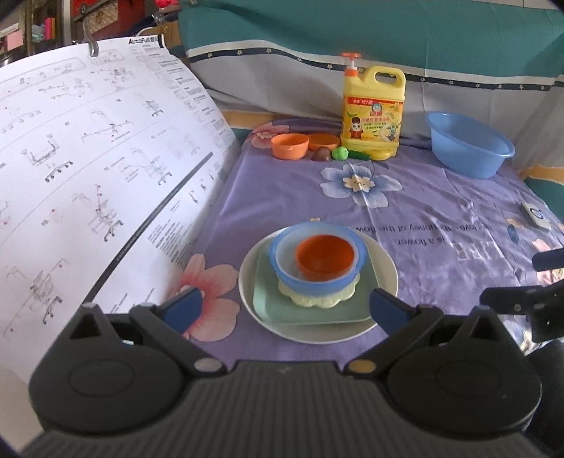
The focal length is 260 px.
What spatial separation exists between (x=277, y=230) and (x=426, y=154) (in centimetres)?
52.9

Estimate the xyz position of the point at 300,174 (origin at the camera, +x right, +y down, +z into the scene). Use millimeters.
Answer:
(35, -108, 541)

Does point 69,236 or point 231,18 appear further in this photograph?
point 231,18

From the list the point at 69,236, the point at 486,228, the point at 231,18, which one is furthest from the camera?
the point at 231,18

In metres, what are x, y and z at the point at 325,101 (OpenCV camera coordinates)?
(0.113, -0.342, 0.659)

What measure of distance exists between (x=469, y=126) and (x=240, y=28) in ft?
2.480

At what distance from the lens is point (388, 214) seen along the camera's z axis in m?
0.423

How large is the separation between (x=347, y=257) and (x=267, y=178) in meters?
0.298

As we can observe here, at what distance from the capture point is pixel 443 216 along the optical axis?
407 mm

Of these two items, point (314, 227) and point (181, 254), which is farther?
point (181, 254)

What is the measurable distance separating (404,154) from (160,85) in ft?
2.126

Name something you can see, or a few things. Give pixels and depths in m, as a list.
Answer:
- green square plate (267, 299): 0.289 m
- white round plate (386, 267): 0.301 m
- pale yellow scalloped dish (317, 301): 0.274 m
- orange bowl (324, 255): 0.303 m
- yellow detergent jug (373, 112): 0.549 m
- blue basin (469, 148): 0.474 m

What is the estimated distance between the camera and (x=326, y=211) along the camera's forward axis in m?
0.437

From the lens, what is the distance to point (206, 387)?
0.166 ft

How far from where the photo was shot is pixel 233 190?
50.1 centimetres

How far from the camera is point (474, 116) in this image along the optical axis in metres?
0.610

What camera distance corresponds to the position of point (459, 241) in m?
0.358

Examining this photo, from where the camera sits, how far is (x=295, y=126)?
2.300ft
